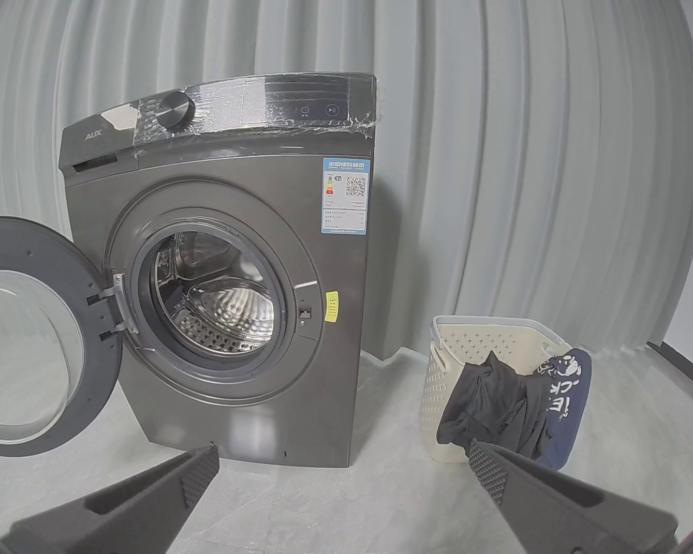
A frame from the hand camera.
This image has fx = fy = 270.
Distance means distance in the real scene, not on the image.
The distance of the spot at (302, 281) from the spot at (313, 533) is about 55.4 cm.
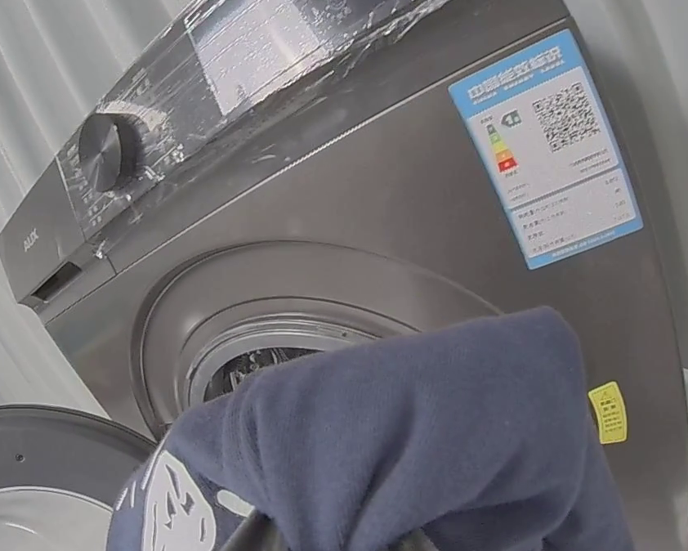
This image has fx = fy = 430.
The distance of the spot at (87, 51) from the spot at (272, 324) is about 92.2 cm.
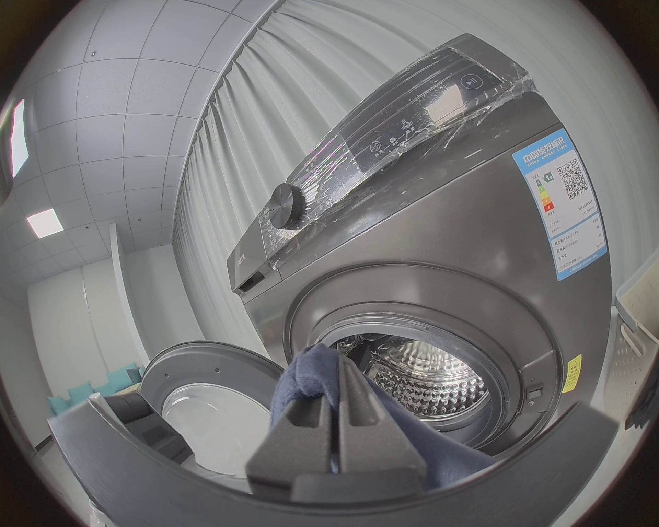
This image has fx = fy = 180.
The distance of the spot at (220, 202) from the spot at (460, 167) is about 170.8 cm.
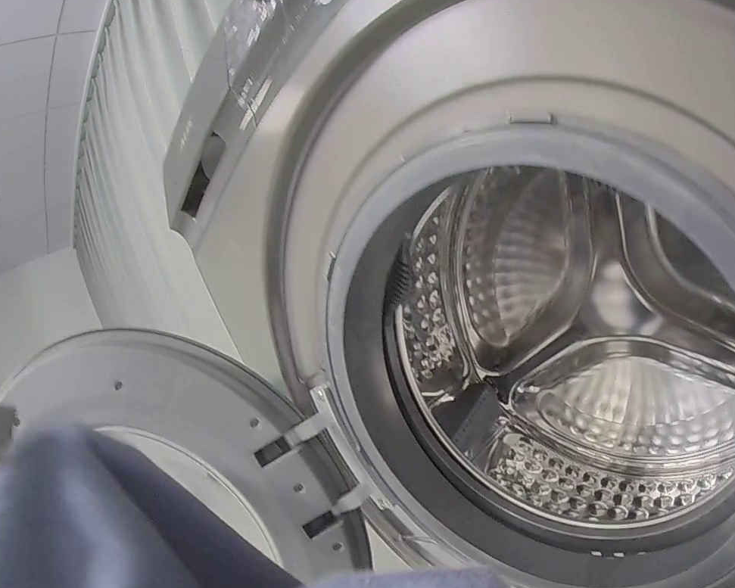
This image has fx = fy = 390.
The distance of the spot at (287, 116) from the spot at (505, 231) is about 32.4 cm.
